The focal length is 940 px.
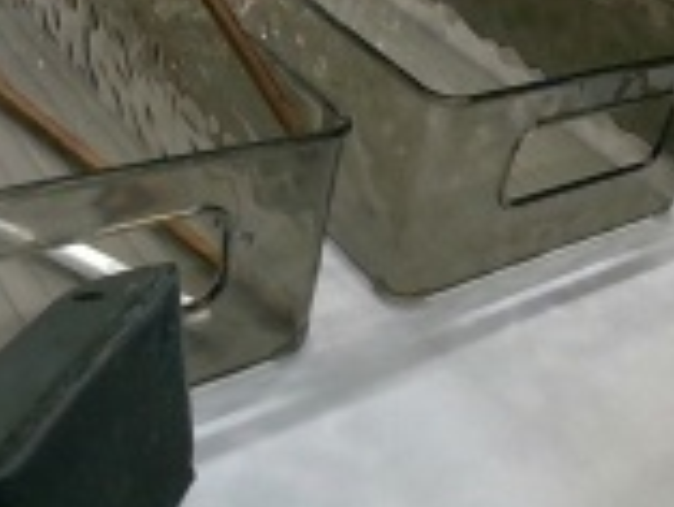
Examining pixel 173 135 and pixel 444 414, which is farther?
pixel 173 135

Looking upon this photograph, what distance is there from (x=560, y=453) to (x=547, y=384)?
0.090 feet

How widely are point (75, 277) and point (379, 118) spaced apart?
10.3 cm

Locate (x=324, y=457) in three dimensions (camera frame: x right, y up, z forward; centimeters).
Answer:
(-0.3, -5.4, 24.9)

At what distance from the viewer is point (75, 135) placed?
0.35 metres

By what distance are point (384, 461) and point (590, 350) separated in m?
0.09

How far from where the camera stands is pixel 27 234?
0.20 metres

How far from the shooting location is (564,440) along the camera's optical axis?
0.26 metres

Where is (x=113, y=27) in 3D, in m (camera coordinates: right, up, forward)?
(-0.078, 0.081, 0.347)

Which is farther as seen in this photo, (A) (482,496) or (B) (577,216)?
(B) (577,216)

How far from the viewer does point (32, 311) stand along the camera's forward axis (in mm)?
276

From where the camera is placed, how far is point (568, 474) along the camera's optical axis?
0.25m

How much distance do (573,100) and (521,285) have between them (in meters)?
0.07

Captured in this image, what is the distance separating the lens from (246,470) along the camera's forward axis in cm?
24.3

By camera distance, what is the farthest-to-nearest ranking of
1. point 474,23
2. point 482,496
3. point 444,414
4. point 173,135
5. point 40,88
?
point 474,23 > point 40,88 > point 173,135 > point 444,414 > point 482,496

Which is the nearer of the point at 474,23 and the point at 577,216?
the point at 577,216

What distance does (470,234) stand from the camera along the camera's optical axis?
0.981 feet

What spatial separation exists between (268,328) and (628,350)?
121 mm

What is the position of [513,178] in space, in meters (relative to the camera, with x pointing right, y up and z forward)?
(0.061, 0.026, 0.316)

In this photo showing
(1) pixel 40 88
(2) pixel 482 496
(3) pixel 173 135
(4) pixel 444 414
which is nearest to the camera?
(2) pixel 482 496

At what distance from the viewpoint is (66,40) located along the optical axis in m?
0.39

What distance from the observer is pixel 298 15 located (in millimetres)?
301

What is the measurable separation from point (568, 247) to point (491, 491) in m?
0.12
